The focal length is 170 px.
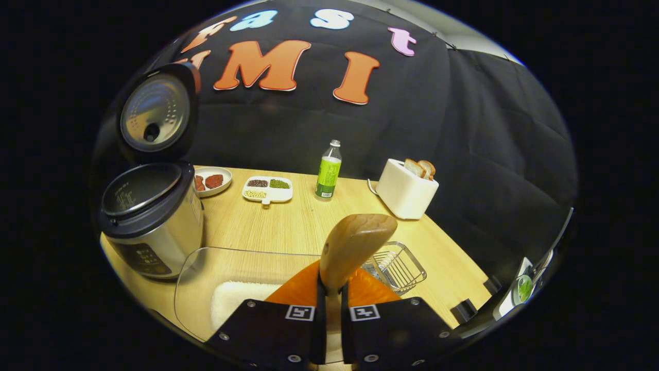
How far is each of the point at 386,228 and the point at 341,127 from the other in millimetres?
667

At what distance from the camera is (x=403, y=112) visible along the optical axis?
669 mm

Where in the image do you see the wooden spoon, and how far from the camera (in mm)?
[355,247], 77 mm

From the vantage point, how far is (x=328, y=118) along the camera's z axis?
627 mm

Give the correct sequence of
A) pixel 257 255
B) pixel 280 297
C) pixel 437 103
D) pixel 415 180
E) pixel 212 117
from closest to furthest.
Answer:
pixel 280 297 → pixel 257 255 → pixel 415 180 → pixel 212 117 → pixel 437 103

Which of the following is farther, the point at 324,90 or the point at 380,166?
the point at 380,166

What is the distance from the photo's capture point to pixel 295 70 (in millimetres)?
478

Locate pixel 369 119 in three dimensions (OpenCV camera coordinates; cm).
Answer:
(17.6, -35.2, 66.4)

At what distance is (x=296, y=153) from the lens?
2.242 feet

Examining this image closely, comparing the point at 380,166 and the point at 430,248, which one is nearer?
the point at 430,248

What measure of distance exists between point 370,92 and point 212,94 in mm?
684

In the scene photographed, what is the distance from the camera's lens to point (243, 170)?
618mm

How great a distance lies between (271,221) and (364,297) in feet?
1.125

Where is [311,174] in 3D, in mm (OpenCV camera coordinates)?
(-82, -70, 695)

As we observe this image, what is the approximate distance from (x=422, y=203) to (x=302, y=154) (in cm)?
52.0

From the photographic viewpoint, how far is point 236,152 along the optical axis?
0.614 meters

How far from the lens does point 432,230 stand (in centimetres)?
45.9

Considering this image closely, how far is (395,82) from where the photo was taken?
57.6 centimetres
